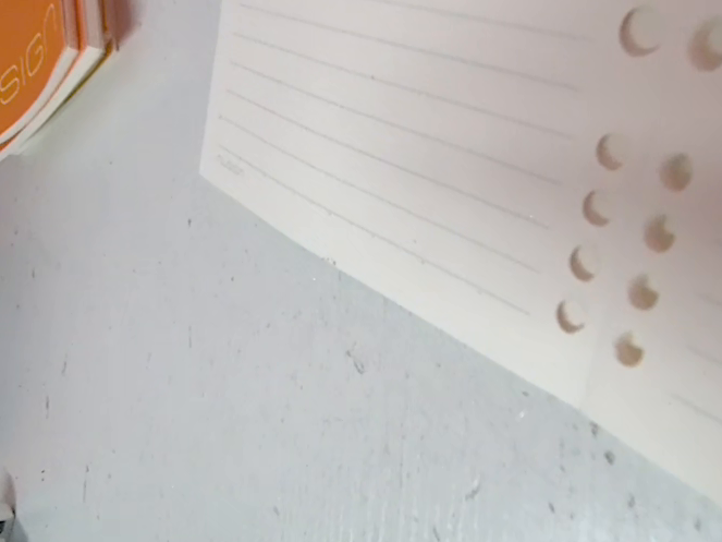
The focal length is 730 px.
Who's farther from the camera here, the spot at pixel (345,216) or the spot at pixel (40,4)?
The spot at pixel (40,4) is further.
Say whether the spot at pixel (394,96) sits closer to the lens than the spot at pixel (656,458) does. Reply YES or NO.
NO
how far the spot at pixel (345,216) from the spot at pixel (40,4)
~191 mm
